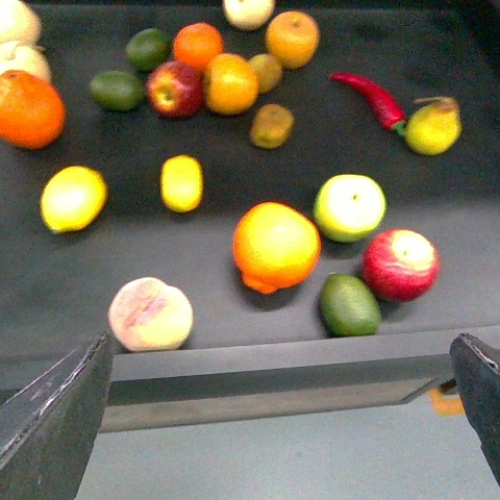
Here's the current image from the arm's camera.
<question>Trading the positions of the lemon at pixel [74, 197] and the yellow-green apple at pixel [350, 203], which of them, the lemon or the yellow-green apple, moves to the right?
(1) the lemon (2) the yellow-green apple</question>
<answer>(1) the lemon</answer>
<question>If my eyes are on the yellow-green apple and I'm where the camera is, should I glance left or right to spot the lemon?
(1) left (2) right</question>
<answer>(1) left</answer>
